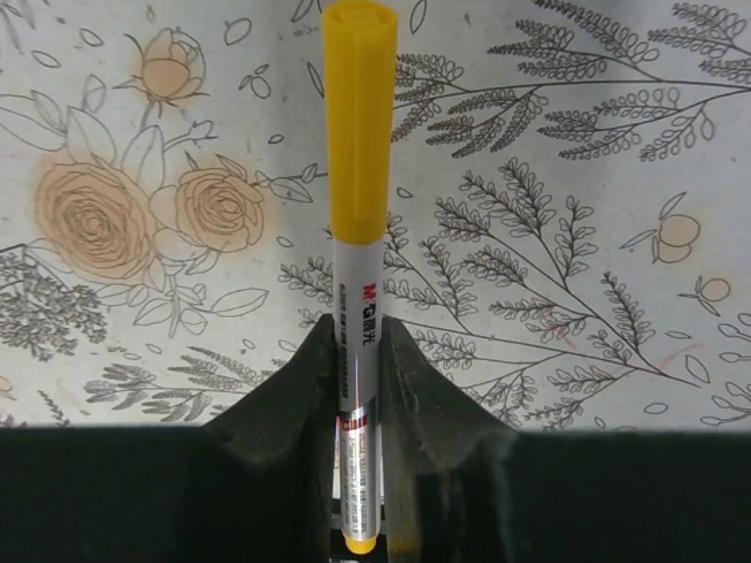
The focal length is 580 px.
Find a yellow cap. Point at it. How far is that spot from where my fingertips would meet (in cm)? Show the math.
Where the fingertips would meet: at (362, 328), depth ≈ 14.9 cm
Yellow cap: at (358, 27), depth ≈ 8.8 cm
Forward = object depth - fingertip depth = 8.8 - 14.9 = -6.1 cm
Right of the fingertips ≈ 0.0 cm
Down from the fingertips ≈ -5.3 cm
Distance = sqrt(forward^2 + right^2 + down^2) = sqrt((-6.1)^2 + 0.0^2 + (-5.3)^2) = 8.1 cm
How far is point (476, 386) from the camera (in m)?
0.177
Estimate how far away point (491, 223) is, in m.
0.151
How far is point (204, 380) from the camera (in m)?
0.197
